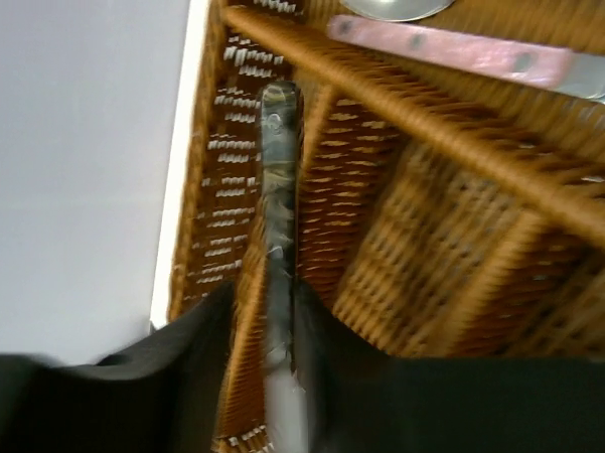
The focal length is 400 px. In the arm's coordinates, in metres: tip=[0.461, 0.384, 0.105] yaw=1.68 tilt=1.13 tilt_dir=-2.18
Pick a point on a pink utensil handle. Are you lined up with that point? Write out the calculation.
Pink utensil handle: at (532, 64)
Spot straight below the gripper: (405, 262)
Offset right in the image: about 0.051 m
Offset up in the image: about 0.080 m
Image right, in the arm's axes = (cos(yaw), sin(yaw)) = (cos(1.68), sin(1.68)) = (-0.109, 0.994)
Image up, in the arm's axes = (-sin(yaw), cos(yaw)) = (-0.994, -0.109)
Move = offset right * image right + offset up * image up = 0.051 * (-0.109, 0.994) + 0.080 * (-0.994, -0.109) = (-0.085, 0.042) m
Target = tip + move = (0.461, 0.384) + (-0.085, 0.042) = (0.376, 0.426) m
Distance to move = sqrt((-0.085)^2 + 0.042^2) = 0.095 m
Lined up (within 0.02 m)? 0.095 >= 0.02, so no
